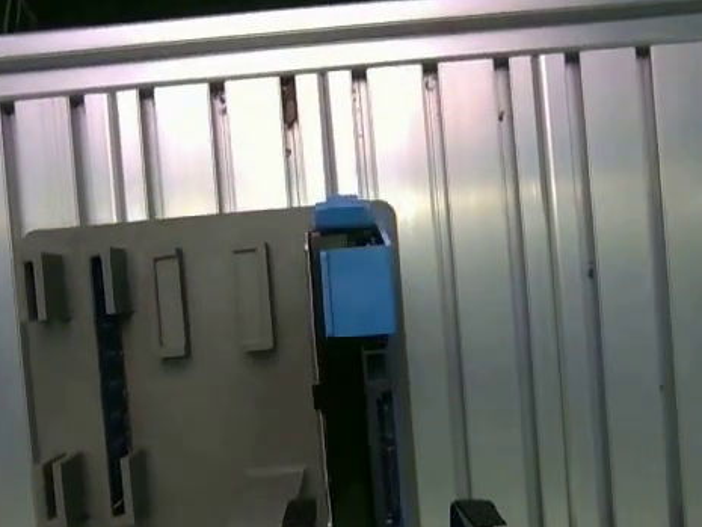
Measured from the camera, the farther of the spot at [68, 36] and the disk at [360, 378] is the spot at [68, 36].
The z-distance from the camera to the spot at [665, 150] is thirty-four centimetres.
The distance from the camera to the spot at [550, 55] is thirty-four centimetres.
